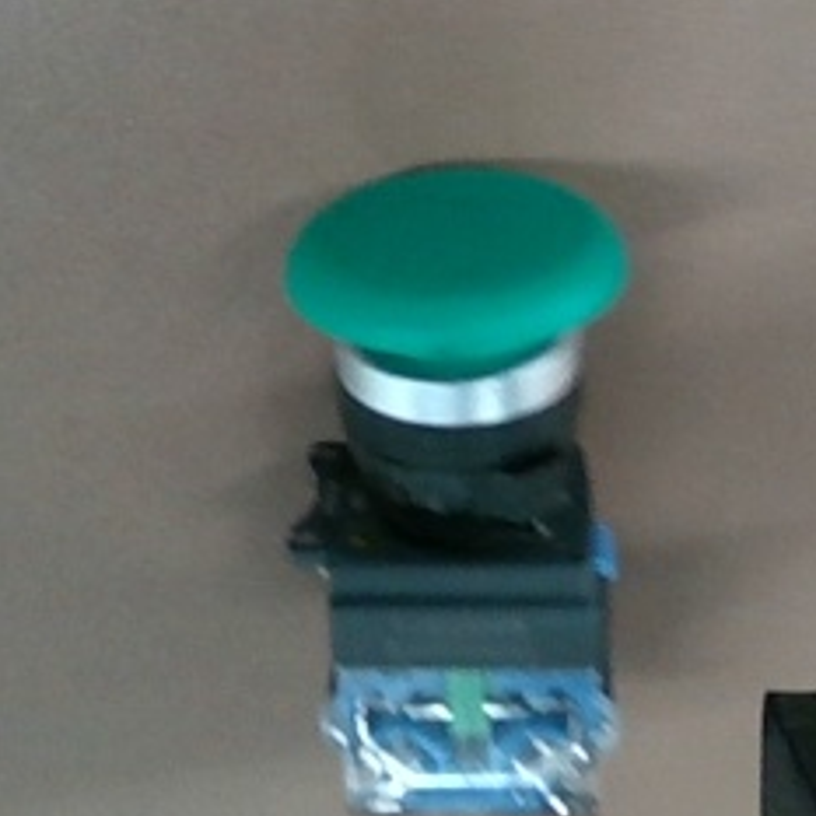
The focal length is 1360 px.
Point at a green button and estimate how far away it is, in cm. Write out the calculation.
Pixel: (450, 271)
Endpoints: (288, 271), (628, 271)
Span in the image = 628 - 288 = 340 px
True span: about 3.8 cm
Distance from the camera = focal length * true span / span in the image = 1360 * 3.8 / 340 = 15.2 cm
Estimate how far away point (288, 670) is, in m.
0.199
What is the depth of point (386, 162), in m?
0.171
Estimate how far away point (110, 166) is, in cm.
17.1
